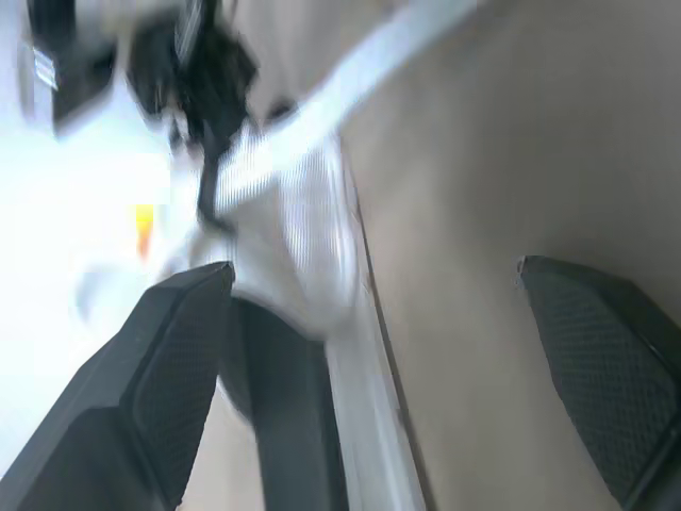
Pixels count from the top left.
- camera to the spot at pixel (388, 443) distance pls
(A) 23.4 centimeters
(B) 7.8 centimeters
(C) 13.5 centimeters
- C
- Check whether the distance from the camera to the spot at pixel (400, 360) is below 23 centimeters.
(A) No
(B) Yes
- B
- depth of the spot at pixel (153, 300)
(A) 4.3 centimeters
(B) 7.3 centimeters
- B
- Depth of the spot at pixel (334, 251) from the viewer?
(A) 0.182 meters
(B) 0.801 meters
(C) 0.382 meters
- A
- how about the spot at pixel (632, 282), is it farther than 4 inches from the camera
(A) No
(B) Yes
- A
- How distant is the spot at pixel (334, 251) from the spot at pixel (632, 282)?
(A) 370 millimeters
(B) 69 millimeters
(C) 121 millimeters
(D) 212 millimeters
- C
